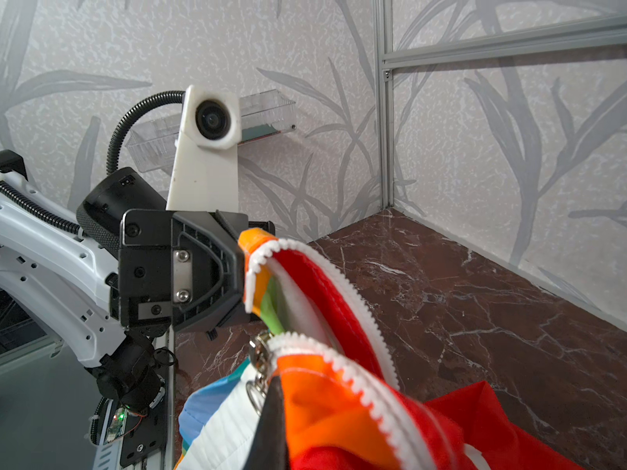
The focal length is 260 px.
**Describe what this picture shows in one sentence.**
A robot arm with a camera mounted on it grips the edge of a colorful zippered fabric item above a dark reddish-brown marbled surface, with leaf-patterned wallpaper behind.

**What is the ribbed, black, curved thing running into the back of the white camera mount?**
It is a flexible corrugated tube, the kind used to protect cables.

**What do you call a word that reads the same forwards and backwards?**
A palindrome

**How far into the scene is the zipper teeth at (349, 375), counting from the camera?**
0.072 meters

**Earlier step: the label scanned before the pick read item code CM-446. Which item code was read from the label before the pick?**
CM-446

